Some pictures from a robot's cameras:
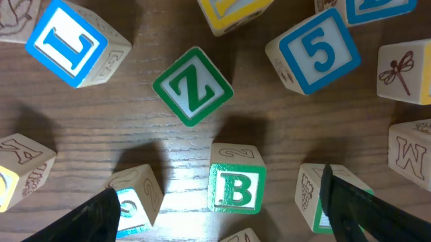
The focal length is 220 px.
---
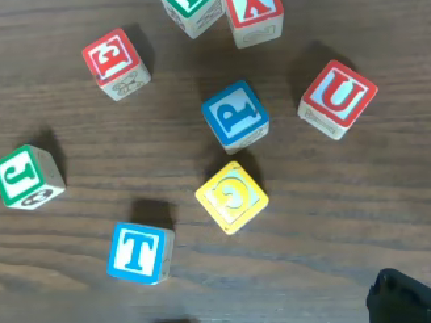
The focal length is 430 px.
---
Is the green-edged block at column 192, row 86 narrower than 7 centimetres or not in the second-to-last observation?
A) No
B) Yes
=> B
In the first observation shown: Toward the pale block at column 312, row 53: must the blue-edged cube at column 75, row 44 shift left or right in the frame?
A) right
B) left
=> A
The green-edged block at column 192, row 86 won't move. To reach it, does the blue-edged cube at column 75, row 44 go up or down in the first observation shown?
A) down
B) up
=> A
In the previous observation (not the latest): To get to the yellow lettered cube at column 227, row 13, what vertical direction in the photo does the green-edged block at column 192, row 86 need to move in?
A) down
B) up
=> B
